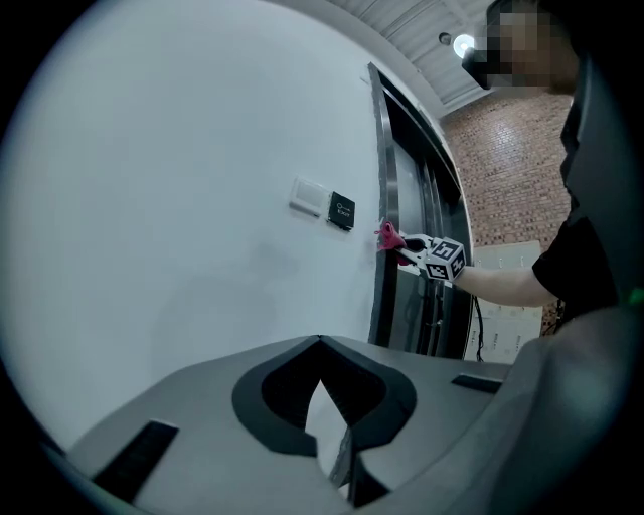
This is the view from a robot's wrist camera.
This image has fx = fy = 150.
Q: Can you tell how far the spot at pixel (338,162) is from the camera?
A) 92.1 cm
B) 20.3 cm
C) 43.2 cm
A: C) 43.2 cm
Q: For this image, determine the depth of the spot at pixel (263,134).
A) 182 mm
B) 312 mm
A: B) 312 mm
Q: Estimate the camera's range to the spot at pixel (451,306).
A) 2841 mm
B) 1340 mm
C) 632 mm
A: B) 1340 mm
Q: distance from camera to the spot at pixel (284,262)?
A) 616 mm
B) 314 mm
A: B) 314 mm
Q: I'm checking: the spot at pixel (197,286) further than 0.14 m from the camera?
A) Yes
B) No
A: A) Yes
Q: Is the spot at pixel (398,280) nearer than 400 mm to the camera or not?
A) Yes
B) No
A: B) No
